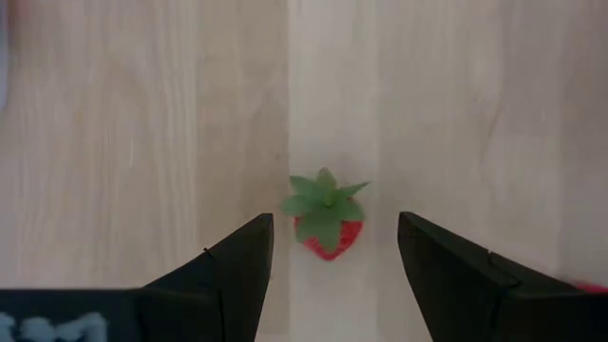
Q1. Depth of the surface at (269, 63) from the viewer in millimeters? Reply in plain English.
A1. The estimated depth of the surface at (269, 63) from the camera is 160 millimeters.

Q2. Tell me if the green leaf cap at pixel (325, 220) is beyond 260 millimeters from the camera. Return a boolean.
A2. False

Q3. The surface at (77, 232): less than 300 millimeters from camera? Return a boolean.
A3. True

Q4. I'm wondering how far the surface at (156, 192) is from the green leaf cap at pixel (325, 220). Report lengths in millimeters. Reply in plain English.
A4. The distance from the green leaf cap at pixel (325, 220) to the surface at (156, 192) is 91 millimeters.

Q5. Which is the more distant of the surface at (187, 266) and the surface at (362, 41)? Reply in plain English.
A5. Comparing how far the surface at (187, 266) and the surface at (362, 41) are from the camera, the farther is the surface at (362, 41).

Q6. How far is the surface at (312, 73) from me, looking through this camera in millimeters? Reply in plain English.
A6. The surface at (312, 73) appears at a camera distance of 160 millimeters.

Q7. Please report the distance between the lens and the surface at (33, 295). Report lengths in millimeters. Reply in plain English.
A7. The photo places the surface at (33, 295) at a depth of 35 millimeters.

